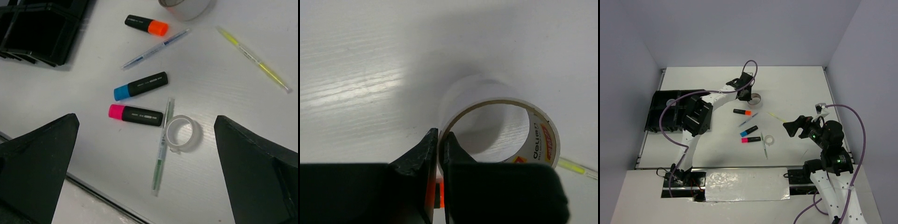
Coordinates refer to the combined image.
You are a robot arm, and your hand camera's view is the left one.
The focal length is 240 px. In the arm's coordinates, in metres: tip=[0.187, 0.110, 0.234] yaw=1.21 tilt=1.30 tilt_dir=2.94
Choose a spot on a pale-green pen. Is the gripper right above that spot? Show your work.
Pale-green pen: at (161, 155)
Going straight down, the gripper lands at: (231, 156)
Error right in the picture ≈ -0.106 m
Error up in the picture ≈ 0.007 m
Picture right, in the arm's axes = (cos(yaw), sin(yaw)) = (cos(1.21), sin(1.21)) = (0.353, 0.936)
Picture up, in the arm's axes = (-sin(yaw), cos(yaw)) = (-0.936, 0.353)
Move = error right × picture right + error up × picture up = -0.106 × (0.353, 0.936) + 0.007 × (-0.936, 0.353) = (-0.044, -0.097) m
New position = tip + move = (0.187, 0.110) + (-0.044, -0.097) = (0.143, 0.013) m
Distance to move = √((-0.044)² + (-0.097)²) = 0.107 m
Lined up (within 0.02 m)? 0.107 ≥ 0.02, so no
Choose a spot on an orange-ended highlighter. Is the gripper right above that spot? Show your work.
Orange-ended highlighter: at (146, 24)
Going straight down, the gripper lands at: (231, 156)
Error right in the picture ≈ -0.127 m
Error up in the picture ≈ 0.250 m
Picture right, in the arm's axes = (cos(yaw), sin(yaw)) = (cos(1.21), sin(1.21)) = (0.353, 0.936)
Picture up, in the arm's axes = (-sin(yaw), cos(yaw)) = (-0.936, 0.353)
Move = error right × picture right + error up × picture up = -0.127 × (0.353, 0.936) + 0.250 × (-0.936, 0.353) = (-0.279, -0.031) m
New position = tip + move = (0.187, 0.110) + (-0.279, -0.031) = (-0.092, 0.079) m
Distance to move = √((-0.279)² + (-0.031)²) = 0.281 m
Lined up (within 0.02 m)? 0.281 ≥ 0.02, so no
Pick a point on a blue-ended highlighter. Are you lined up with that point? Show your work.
Blue-ended highlighter: at (140, 86)
Going straight down, the gripper lands at: (231, 156)
Error right in the picture ≈ -0.140 m
Error up in the picture ≈ 0.125 m
Picture right, in the arm's axes = (cos(yaw), sin(yaw)) = (cos(1.21), sin(1.21)) = (0.353, 0.936)
Picture up, in the arm's axes = (-sin(yaw), cos(yaw)) = (-0.936, 0.353)
Move = error right × picture right + error up × picture up = -0.140 × (0.353, 0.936) + 0.125 × (-0.936, 0.353) = (-0.166, -0.087) m
New position = tip + move = (0.187, 0.110) + (-0.166, -0.087) = (0.021, 0.023) m
Distance to move = √((-0.166)² + (-0.087)²) = 0.187 m
Lined up (within 0.02 m)? 0.187 ≥ 0.02, so no
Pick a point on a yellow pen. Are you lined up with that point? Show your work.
Yellow pen: at (253, 59)
Going straight down, the gripper lands at: (231, 156)
Error right in the picture ≈ 0.048 m
Error up in the picture ≈ 0.134 m
Picture right, in the arm's axes = (cos(yaw), sin(yaw)) = (cos(1.21), sin(1.21)) = (0.353, 0.936)
Picture up, in the arm's axes = (-sin(yaw), cos(yaw)) = (-0.936, 0.353)
Move = error right × picture right + error up × picture up = 0.048 × (0.353, 0.936) + 0.134 × (-0.936, 0.353) = (-0.108, 0.092) m
New position = tip + move = (0.187, 0.110) + (-0.108, 0.092) = (0.079, 0.202) m
Distance to move = √((-0.108)² + 0.092²) = 0.142 m
Lined up (within 0.02 m)? 0.142 ≥ 0.02, so no
